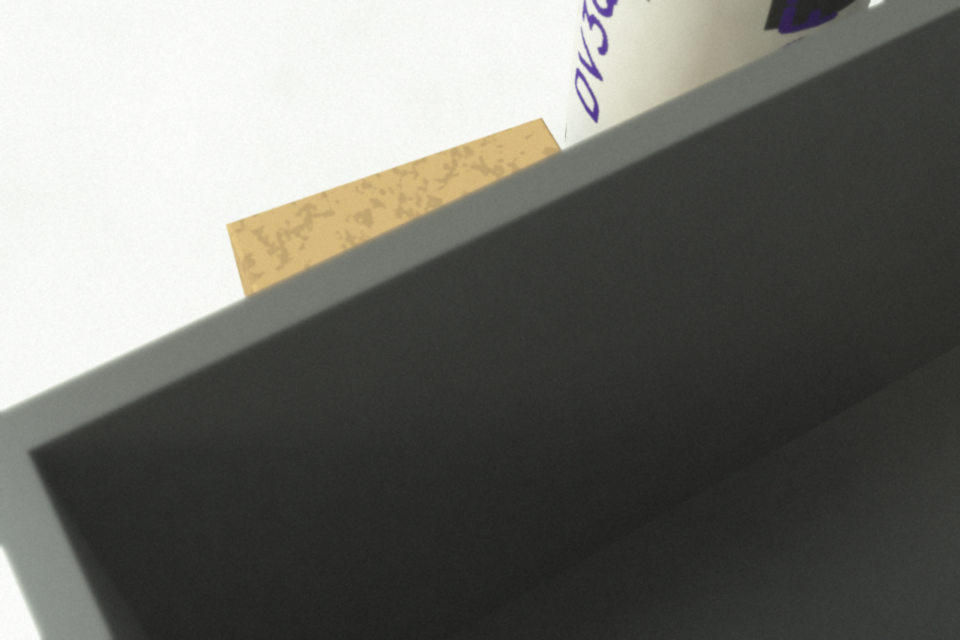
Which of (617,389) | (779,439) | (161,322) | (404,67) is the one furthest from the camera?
(404,67)

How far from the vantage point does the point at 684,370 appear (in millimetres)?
184

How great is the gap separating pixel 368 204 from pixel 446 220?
120 mm

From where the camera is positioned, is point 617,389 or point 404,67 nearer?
point 617,389

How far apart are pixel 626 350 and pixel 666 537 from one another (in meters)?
0.077

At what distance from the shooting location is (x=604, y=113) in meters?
0.247

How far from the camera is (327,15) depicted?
1.001 ft

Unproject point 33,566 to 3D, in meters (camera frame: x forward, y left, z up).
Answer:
(0.107, 0.037, -0.020)

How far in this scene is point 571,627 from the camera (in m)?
0.225

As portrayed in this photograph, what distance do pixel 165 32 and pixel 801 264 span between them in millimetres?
182

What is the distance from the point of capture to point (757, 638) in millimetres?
224

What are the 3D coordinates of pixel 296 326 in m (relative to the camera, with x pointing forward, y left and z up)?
(0.120, 0.017, -0.001)

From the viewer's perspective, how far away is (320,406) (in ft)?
0.442

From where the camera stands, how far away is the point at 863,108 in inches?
5.87

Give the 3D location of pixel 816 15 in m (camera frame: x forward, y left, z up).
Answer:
(0.214, -0.056, 0.051)

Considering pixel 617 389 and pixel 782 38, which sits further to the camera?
pixel 782 38

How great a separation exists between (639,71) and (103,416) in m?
0.142

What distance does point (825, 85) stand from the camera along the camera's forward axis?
14.0 centimetres

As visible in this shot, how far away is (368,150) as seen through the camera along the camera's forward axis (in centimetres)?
28.4

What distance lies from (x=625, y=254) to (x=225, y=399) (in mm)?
49

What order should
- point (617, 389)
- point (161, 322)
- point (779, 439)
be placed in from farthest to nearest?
point (161, 322) → point (779, 439) → point (617, 389)

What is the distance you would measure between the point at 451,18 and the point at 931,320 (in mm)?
135

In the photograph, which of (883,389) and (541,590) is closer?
(541,590)
